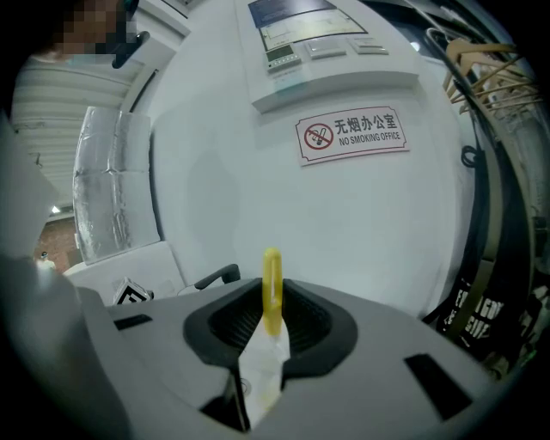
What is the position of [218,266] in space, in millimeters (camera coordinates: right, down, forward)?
(-194, 169, 407)

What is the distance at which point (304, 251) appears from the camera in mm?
303

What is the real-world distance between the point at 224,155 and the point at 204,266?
39.9 centimetres

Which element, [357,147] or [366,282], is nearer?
[357,147]

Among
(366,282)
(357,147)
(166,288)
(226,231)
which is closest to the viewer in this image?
(357,147)

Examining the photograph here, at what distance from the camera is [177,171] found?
1.392 feet

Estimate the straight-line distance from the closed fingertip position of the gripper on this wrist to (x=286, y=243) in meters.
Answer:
0.213

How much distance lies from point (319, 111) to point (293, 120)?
66mm

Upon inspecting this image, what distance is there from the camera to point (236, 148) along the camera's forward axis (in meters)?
0.329

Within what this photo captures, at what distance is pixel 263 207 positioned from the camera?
325mm

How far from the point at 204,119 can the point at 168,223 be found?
45.2cm

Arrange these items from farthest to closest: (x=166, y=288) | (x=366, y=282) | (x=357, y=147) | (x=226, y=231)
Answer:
(x=166, y=288) → (x=226, y=231) → (x=366, y=282) → (x=357, y=147)

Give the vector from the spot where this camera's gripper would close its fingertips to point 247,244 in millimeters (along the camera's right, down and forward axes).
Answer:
(-70, 23, 248)

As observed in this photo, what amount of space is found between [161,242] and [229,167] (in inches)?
18.61

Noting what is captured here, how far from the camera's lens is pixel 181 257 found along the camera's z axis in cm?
48.3

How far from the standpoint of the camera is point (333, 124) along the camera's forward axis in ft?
0.789

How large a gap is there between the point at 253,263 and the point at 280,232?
0.414 feet

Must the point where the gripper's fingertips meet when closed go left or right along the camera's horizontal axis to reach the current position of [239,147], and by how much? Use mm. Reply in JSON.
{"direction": "left", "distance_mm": 93}

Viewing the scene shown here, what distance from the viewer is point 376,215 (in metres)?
0.237

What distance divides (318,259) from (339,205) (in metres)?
0.135

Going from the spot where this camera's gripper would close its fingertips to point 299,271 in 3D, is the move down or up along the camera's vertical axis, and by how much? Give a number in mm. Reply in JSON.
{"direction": "down", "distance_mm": 84}

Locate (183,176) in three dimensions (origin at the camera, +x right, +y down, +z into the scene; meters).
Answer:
(-0.343, -0.153, 0.414)

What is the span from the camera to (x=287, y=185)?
29.8 centimetres

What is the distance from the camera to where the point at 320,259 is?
293 mm

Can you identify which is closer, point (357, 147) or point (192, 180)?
point (357, 147)

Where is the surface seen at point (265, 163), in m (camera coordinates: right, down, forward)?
(-0.026, -0.134, 0.309)
